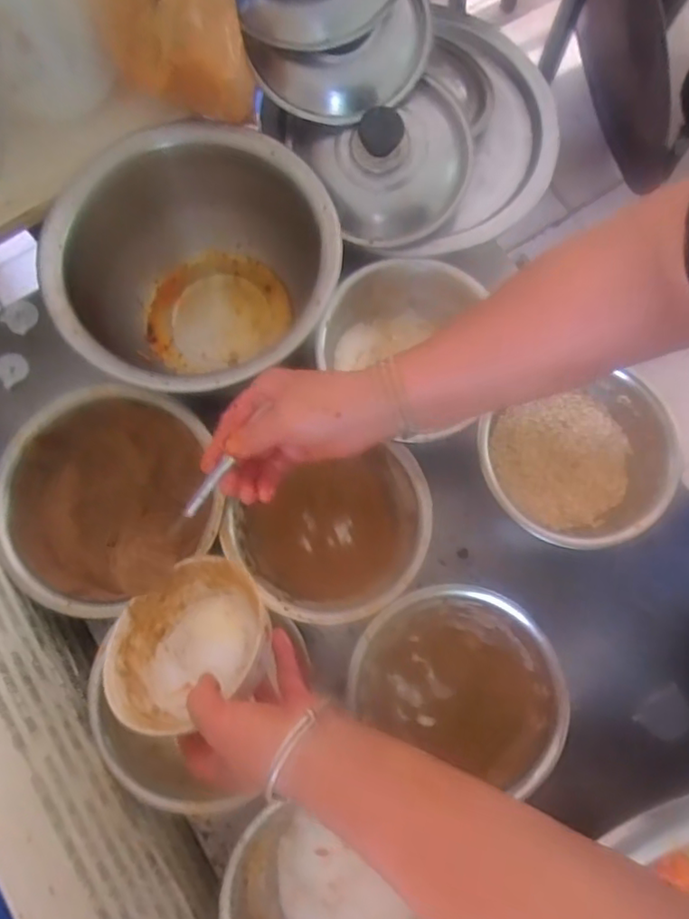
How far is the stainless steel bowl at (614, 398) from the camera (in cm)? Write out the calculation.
Opposite edges: (488, 488), (675, 426)
Real span: about 19.5 cm
Span in the image = sqrt((675 - 488)^2 + (488 - 426)^2) = 197 px
Focal length: about 600 px
Distance = focal length * real span / span in the image = 600 * 19.5 / 197 = 59.4 cm
